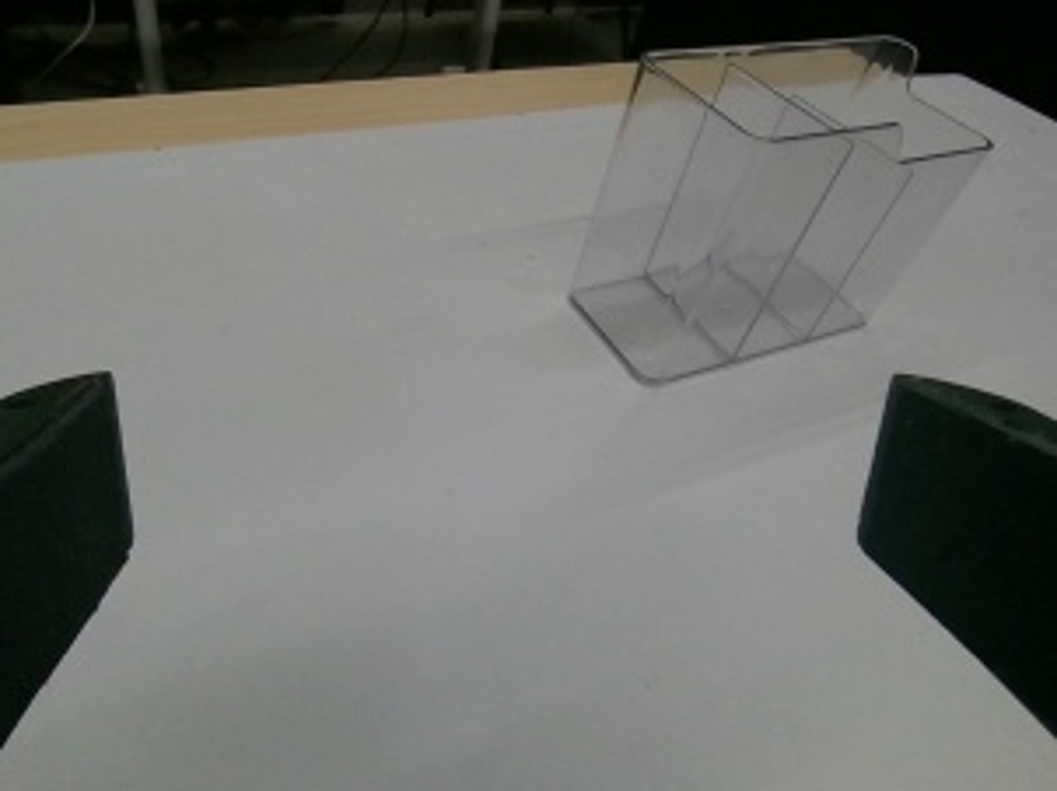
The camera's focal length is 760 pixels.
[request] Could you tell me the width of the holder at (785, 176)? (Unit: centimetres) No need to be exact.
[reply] Approximately 13 centimetres.
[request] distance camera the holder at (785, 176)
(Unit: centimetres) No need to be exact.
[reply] Approximately 23 centimetres.
